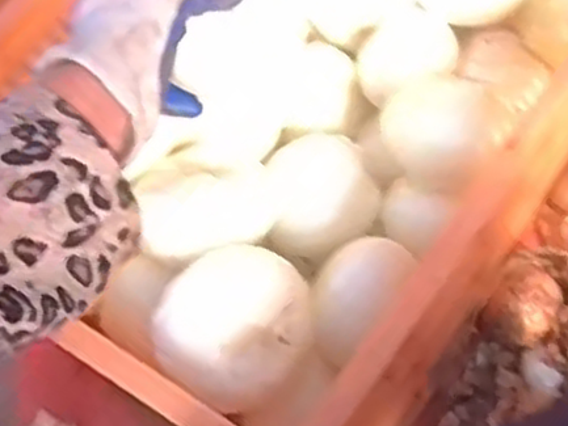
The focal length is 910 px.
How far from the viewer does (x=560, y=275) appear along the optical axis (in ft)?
2.552

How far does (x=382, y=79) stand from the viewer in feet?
2.447

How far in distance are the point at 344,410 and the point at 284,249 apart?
0.680ft

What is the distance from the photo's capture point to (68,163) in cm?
46.0

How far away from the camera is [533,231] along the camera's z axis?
0.807 metres

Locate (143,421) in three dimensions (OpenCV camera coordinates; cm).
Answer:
(-11.4, 17.2, 76.5)

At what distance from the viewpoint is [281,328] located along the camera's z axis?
582 mm

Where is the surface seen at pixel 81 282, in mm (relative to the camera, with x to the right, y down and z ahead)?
(-104, 36, 485)

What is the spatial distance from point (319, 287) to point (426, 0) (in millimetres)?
260

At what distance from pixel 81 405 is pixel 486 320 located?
34.9 centimetres

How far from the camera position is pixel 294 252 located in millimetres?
696

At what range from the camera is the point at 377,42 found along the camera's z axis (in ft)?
2.447

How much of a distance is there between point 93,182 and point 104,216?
2.0 centimetres

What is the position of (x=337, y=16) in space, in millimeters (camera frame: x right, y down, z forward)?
(48, -171, 790)

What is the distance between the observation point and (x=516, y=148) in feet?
1.814

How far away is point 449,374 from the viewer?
30.34 inches
